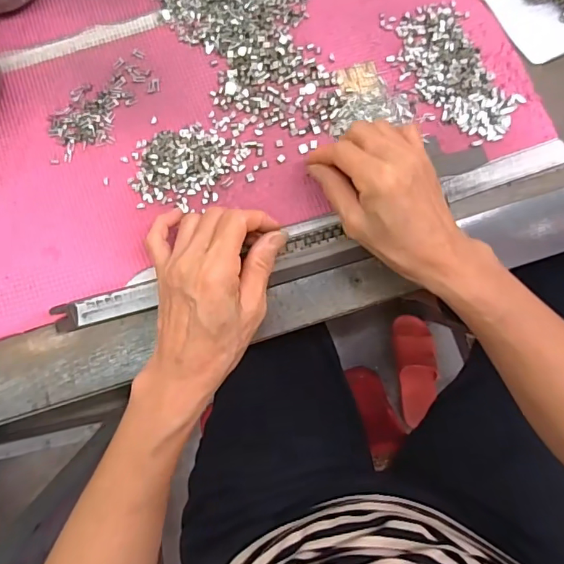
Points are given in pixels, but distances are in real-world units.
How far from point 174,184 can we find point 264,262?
10.7 cm

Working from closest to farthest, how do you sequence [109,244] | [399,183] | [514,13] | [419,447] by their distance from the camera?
[399,183] < [109,244] < [514,13] < [419,447]

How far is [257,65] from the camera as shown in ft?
1.241

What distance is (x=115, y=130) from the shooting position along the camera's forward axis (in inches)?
14.66

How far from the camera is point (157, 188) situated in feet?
1.208

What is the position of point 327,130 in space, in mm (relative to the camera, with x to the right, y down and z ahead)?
(38, -129, 379)

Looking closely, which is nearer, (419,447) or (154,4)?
(154,4)

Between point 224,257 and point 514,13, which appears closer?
point 224,257

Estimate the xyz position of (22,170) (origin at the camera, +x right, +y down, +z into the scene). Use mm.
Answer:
(-214, -93, 367)

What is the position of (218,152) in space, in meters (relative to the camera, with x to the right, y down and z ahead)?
(-0.053, -0.108, 0.373)

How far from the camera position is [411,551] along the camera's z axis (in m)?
0.399

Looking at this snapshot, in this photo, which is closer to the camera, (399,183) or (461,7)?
(399,183)

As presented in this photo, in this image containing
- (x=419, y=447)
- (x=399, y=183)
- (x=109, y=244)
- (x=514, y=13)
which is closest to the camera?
(x=399, y=183)

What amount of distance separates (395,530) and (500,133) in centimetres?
33.6

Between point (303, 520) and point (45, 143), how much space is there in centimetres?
39.5

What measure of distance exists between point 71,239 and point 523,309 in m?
0.333

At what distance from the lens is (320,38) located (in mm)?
388

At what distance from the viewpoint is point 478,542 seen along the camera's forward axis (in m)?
0.441

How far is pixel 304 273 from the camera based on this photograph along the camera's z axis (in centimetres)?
36.6

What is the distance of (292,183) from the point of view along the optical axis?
37.7 centimetres

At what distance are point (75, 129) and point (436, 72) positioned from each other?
30.8 centimetres

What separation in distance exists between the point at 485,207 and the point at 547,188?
54mm

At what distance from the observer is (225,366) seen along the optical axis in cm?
31.0
